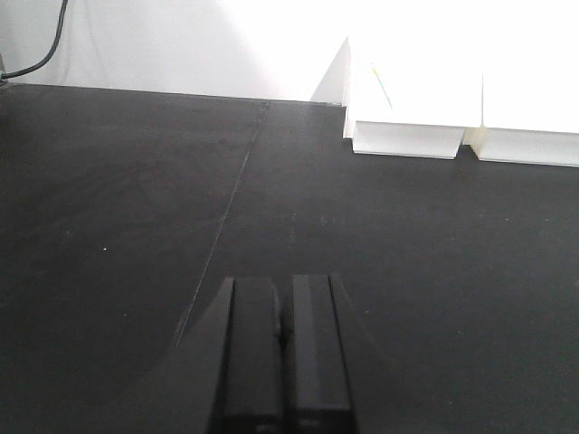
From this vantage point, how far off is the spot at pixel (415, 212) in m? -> 0.464
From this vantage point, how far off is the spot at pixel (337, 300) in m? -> 0.098
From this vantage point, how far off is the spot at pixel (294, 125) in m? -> 0.666
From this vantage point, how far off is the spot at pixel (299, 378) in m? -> 0.077
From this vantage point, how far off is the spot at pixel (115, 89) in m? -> 0.782
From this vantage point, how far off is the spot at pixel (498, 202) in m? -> 0.486
